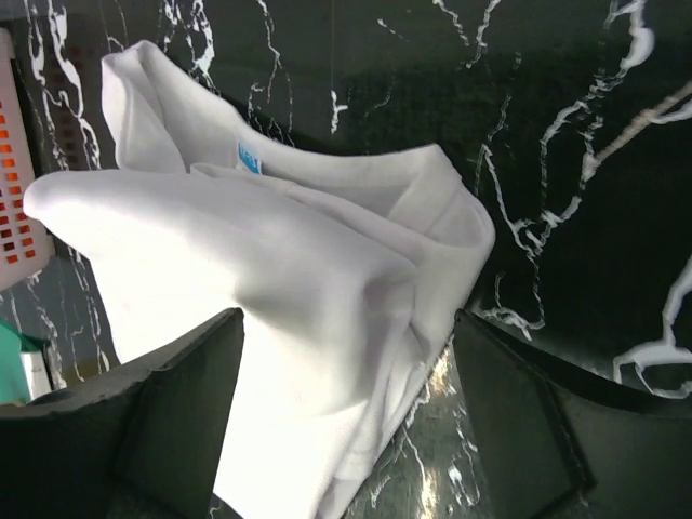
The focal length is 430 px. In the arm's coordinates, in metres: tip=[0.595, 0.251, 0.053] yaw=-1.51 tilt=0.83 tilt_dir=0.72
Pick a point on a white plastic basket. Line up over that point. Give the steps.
White plastic basket: pixel (25, 240)
Where the gripper would land: (345, 319)
Offset right in the picture: about -0.325 m
Offset up in the picture: about -0.006 m (measured parallel to the ground, though from here the point appears above the landing spot)
Picture right, in the arm's axes = (cos(yaw), sin(yaw)) = (cos(-1.51), sin(-1.51)) = (0.061, -0.998)
Picture up, in the arm's axes = (-sin(yaw), cos(yaw)) = (0.998, 0.061)
Move = offset right * picture right + offset up * picture up = -0.325 * (0.061, -0.998) + (-0.006) * (0.998, 0.061) = (-0.026, 0.324) m
Target = tip + move = (0.595, 0.251) + (-0.026, 0.324) = (0.569, 0.575) m
Length of the move = sqrt((-0.026)^2 + 0.324^2) = 0.325 m
Lined up already (within 0.02 m)? 0.325 >= 0.02, so no
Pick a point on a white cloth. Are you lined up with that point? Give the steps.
White cloth: pixel (349, 258)
Where the gripper would land: (345, 319)
Offset right in the picture: about 0.004 m
Offset up in the picture: about 0.023 m
Picture right, in the arm's axes = (cos(yaw), sin(yaw)) = (cos(-1.51), sin(-1.51)) = (0.061, -0.998)
Picture up, in the arm's axes = (-sin(yaw), cos(yaw)) = (0.998, 0.061)
Move = offset right * picture right + offset up * picture up = 0.004 * (0.061, -0.998) + 0.023 * (0.998, 0.061) = (0.023, -0.003) m
Target = tip + move = (0.595, 0.251) + (0.023, -0.003) = (0.618, 0.248) m
Length of the move = sqrt(0.023^2 + (-0.003)^2) = 0.023 m
Lined up (within 0.02 m)? 0.023 >= 0.02, so no
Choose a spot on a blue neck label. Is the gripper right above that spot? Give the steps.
Blue neck label: pixel (249, 159)
Where the gripper would land: (345, 319)
Offset right in the picture: about -0.071 m
Offset up in the picture: about 0.054 m
Picture right, in the arm's axes = (cos(yaw), sin(yaw)) = (cos(-1.51), sin(-1.51)) = (0.061, -0.998)
Picture up, in the arm's axes = (-sin(yaw), cos(yaw)) = (0.998, 0.061)
Move = offset right * picture right + offset up * picture up = -0.071 * (0.061, -0.998) + 0.054 * (0.998, 0.061) = (0.050, 0.074) m
Target = tip + move = (0.595, 0.251) + (0.050, 0.074) = (0.645, 0.325) m
Length of the move = sqrt(0.050^2 + 0.074^2) = 0.089 m
Lined up (within 0.02 m)? 0.089 >= 0.02, so no
